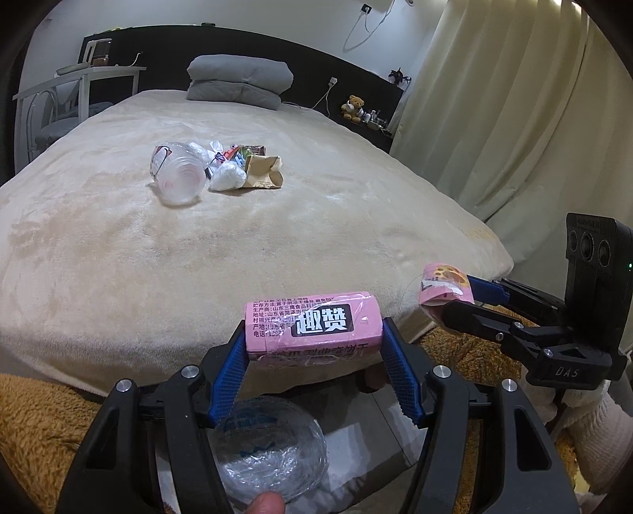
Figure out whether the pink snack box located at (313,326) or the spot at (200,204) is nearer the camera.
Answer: the pink snack box located at (313,326)
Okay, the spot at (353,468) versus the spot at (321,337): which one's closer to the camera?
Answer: the spot at (321,337)
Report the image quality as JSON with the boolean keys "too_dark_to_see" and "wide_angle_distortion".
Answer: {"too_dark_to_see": false, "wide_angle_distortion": true}
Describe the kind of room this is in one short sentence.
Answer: It is a bedroom with long pale curtains on the right.
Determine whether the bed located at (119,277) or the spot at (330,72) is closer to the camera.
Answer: the bed located at (119,277)
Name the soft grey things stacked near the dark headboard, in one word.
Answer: Pillows
